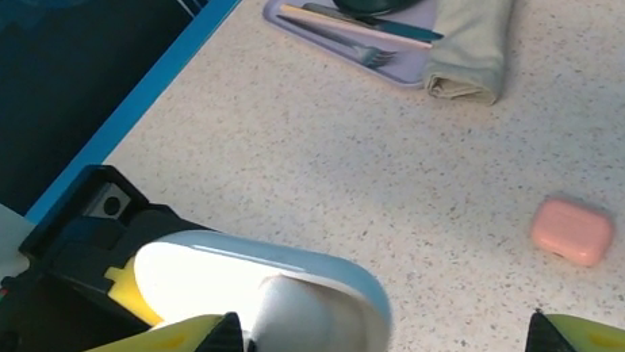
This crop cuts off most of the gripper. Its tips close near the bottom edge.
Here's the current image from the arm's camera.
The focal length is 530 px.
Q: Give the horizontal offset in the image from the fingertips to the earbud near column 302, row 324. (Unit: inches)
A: left: 0.6
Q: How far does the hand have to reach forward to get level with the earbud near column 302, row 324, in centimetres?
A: 0.6
